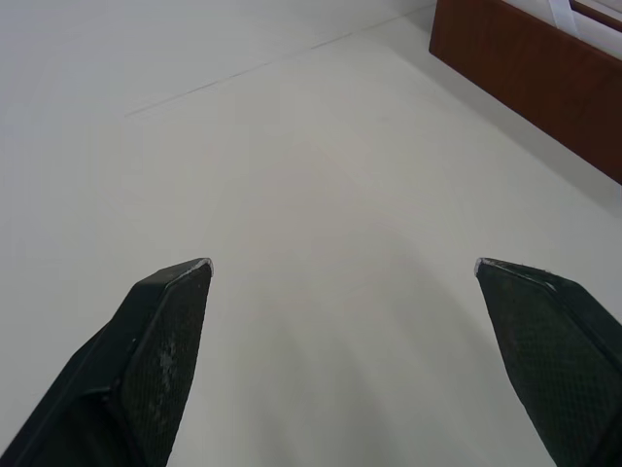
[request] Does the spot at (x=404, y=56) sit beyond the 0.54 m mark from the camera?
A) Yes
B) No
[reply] B
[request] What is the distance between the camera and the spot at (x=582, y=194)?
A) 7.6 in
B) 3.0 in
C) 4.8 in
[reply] A
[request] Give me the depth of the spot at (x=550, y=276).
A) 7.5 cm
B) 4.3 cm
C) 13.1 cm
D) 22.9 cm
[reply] A
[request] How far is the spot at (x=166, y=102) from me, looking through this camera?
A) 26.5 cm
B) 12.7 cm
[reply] A
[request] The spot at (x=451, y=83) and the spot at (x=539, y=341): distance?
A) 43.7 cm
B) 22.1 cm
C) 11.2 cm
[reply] B
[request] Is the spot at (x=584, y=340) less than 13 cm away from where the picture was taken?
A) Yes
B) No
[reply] A
